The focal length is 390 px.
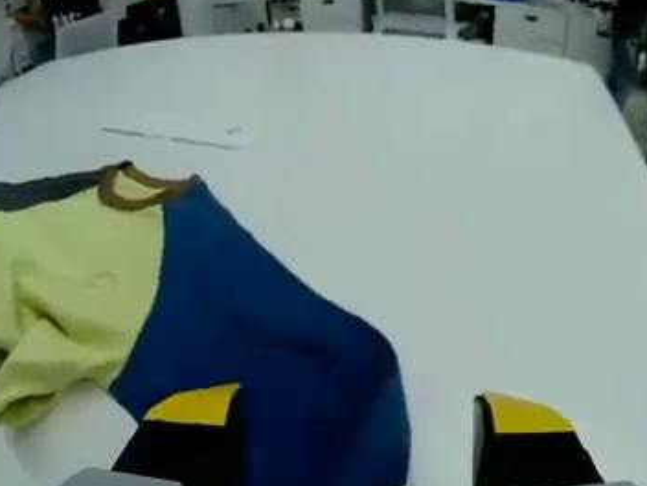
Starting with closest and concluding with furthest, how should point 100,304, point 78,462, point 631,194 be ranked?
point 78,462, point 100,304, point 631,194

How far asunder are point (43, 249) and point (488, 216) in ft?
1.30

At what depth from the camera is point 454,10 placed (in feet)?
5.68

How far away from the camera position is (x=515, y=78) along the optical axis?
552mm

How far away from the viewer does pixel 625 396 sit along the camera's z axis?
0.16 meters

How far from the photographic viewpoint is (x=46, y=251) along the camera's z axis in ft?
0.98

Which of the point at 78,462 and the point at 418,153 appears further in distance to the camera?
the point at 418,153

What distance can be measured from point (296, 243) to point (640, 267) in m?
0.27

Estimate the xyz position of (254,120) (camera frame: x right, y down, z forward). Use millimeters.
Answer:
(-88, -152, 468)

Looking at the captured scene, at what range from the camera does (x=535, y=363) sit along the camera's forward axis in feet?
0.61

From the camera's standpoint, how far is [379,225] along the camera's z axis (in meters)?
0.29

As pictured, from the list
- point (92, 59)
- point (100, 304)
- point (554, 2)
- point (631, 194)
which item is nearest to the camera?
point (100, 304)

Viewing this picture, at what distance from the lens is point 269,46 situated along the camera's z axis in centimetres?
80.4

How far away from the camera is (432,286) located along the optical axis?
242 millimetres

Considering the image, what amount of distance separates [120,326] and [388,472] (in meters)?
0.18

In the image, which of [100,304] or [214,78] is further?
[214,78]

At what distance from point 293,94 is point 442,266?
1.242 ft

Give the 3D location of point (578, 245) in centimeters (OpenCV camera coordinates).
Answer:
(19.3, 0.6, 25.2)

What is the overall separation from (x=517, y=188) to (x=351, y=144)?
17.4 centimetres

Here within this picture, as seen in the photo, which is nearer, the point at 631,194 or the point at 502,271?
the point at 502,271

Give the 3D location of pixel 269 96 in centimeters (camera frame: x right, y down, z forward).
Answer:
(-8.1, -21.2, 53.6)

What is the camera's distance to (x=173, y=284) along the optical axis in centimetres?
25.8

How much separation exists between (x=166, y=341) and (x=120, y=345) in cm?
3.1
